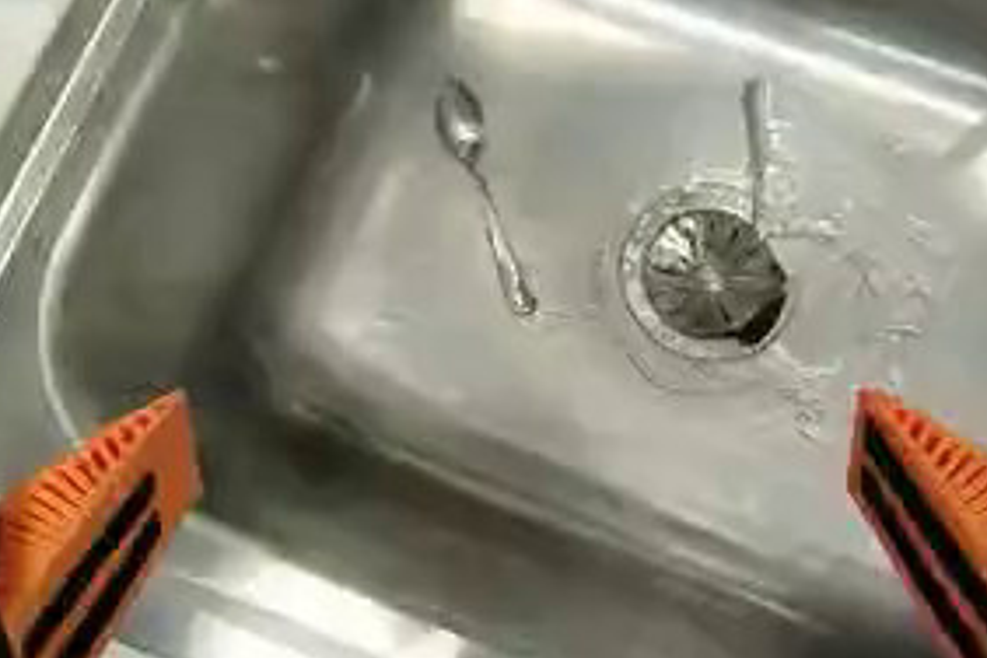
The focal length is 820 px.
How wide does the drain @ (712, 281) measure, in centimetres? 9.1 centimetres
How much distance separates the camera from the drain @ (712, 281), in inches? 19.9 inches
